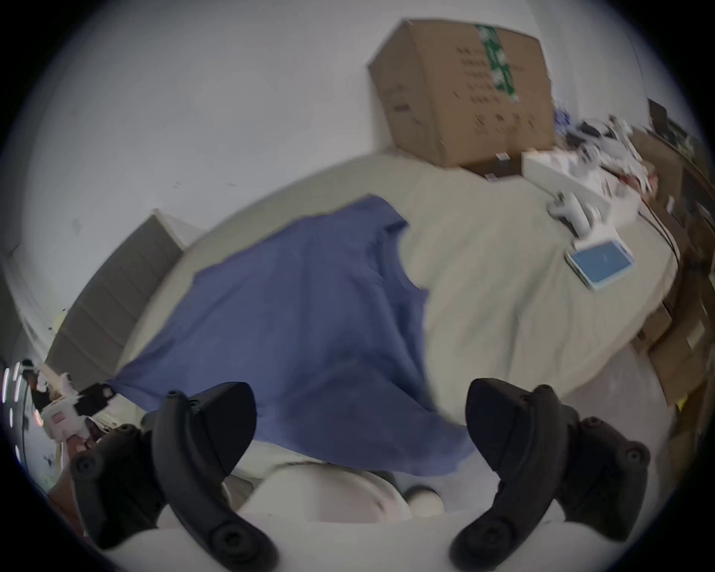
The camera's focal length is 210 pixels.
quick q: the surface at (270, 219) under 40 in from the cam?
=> yes
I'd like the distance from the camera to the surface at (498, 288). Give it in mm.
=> Close to 229 mm.
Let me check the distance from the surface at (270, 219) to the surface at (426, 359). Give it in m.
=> Looks like 0.721 m.
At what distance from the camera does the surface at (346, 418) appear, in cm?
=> It's roughly 15.0 cm from the lens.
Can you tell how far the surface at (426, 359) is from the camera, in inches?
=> It's 8.1 in away.
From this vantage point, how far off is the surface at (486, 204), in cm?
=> 35.7 cm.
